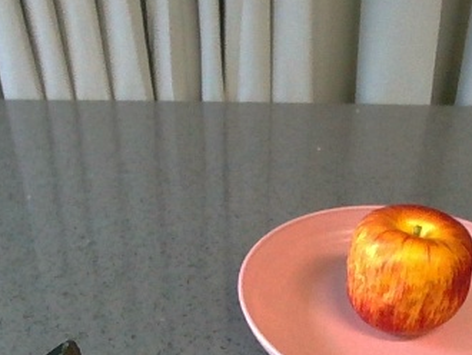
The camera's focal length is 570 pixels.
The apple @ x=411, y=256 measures 64 millimetres across.
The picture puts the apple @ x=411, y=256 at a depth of 290 millimetres.
